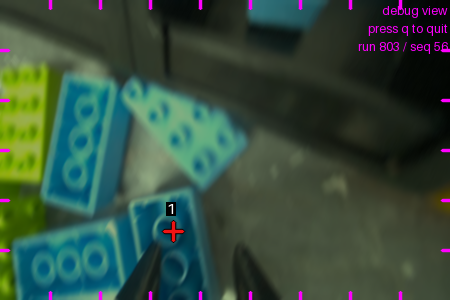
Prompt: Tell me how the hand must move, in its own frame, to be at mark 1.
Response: 1.1cm left, 1.0cm up, 0.3cm forward

